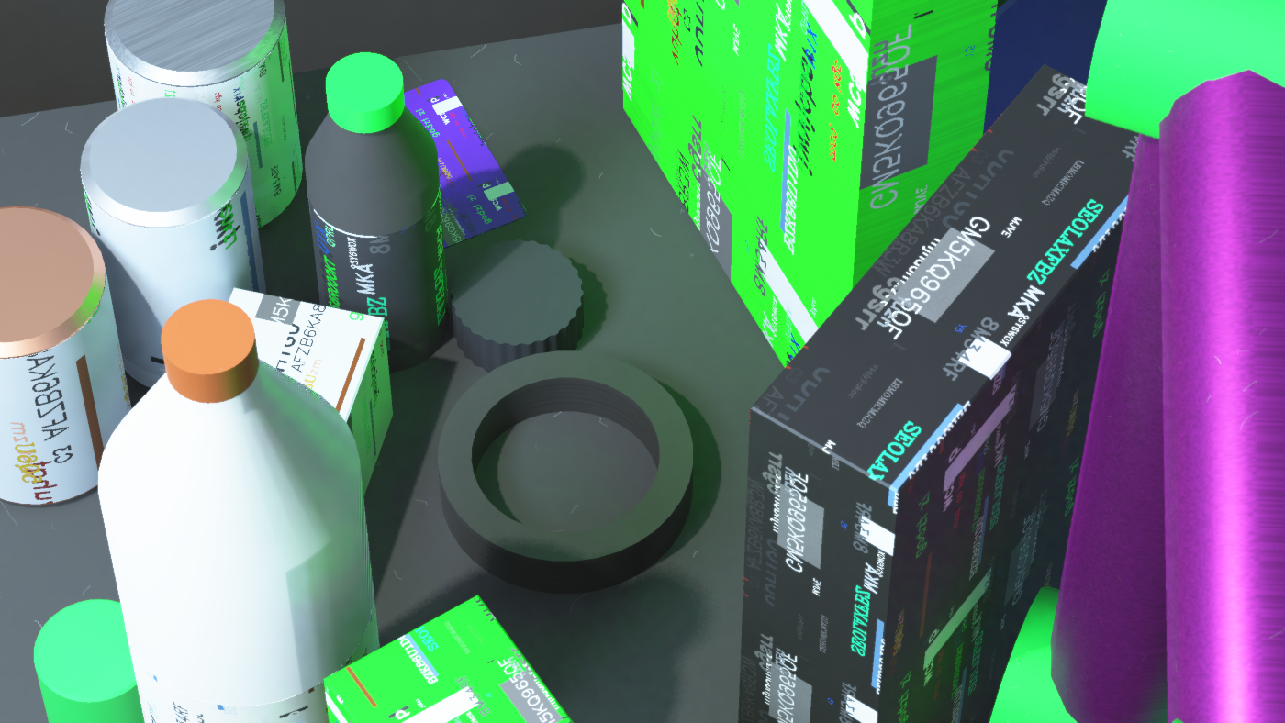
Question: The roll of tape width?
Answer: Maybe 0.3 ft.

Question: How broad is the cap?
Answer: About 0.2 ft.

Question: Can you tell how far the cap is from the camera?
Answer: I'd estimate 5.3 ft.

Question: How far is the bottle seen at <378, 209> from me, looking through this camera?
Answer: Roughly 5.0 ft.

